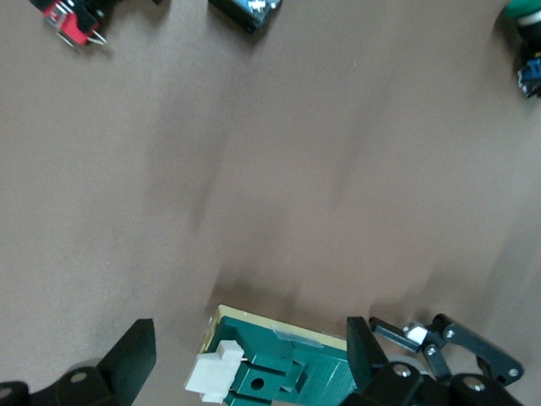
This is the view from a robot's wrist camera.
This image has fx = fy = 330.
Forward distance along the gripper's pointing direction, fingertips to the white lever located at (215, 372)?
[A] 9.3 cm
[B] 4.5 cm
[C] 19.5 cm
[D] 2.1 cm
[D]
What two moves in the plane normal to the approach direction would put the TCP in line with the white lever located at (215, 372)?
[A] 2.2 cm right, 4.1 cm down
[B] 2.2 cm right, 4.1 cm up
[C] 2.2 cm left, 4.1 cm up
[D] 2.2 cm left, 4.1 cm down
[D]
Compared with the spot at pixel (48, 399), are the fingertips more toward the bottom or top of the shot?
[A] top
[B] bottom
[A]
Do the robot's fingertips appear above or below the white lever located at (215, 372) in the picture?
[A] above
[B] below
[A]
